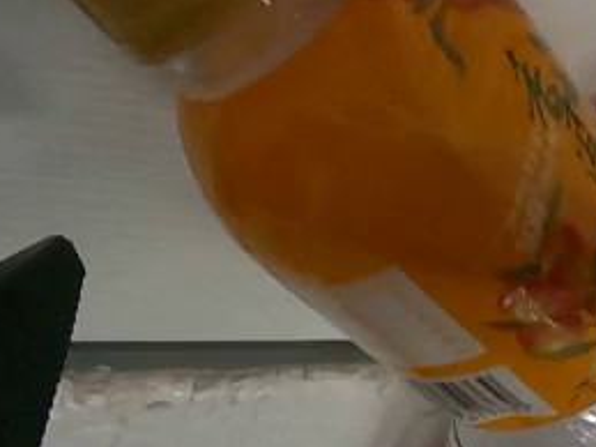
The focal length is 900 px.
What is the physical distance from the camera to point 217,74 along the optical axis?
0.420 feet

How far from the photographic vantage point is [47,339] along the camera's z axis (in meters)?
0.154

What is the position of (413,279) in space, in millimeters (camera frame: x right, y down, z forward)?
(18, 8, 136)

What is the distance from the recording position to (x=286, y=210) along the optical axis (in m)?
0.134

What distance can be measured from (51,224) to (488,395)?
9.7 centimetres

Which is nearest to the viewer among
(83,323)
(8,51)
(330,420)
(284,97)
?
(284,97)

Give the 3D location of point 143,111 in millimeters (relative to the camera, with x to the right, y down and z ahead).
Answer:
(-30, -22, 180)

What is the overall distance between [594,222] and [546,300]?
1.5 centimetres

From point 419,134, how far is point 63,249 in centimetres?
7.1

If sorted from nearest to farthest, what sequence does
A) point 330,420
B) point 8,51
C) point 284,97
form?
point 284,97
point 8,51
point 330,420

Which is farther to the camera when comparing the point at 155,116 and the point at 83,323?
the point at 83,323

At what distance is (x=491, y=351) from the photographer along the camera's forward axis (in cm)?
14.7

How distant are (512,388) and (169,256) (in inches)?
3.55

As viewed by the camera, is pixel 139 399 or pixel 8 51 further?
pixel 139 399

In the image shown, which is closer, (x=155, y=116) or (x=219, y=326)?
(x=155, y=116)

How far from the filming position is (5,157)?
179mm

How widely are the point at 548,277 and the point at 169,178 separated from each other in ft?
0.289

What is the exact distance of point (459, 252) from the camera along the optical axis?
0.438 ft

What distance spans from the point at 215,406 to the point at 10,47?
12.1cm

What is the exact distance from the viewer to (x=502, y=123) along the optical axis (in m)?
0.130

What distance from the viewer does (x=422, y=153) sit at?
0.127 meters

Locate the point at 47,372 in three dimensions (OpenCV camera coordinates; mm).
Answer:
(-41, 24, 153)

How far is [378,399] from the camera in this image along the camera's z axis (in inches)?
10.67
